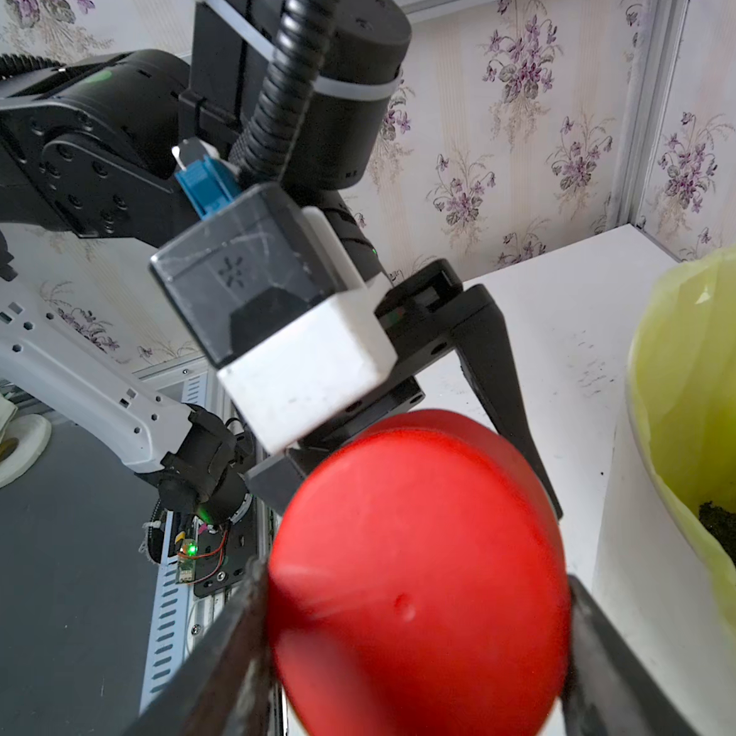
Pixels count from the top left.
**depth of the red lid at column 422, row 598**
~81 mm

